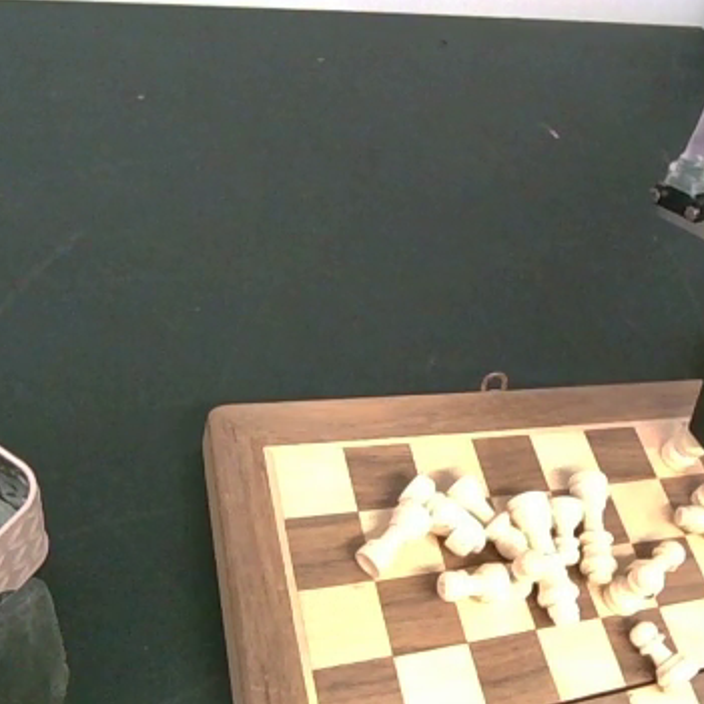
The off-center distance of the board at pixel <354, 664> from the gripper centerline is 25 millimetres to the left.
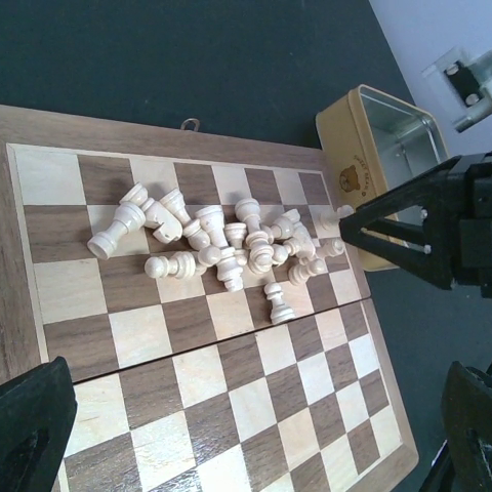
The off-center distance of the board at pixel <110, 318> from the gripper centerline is 77 millimetres to the left.
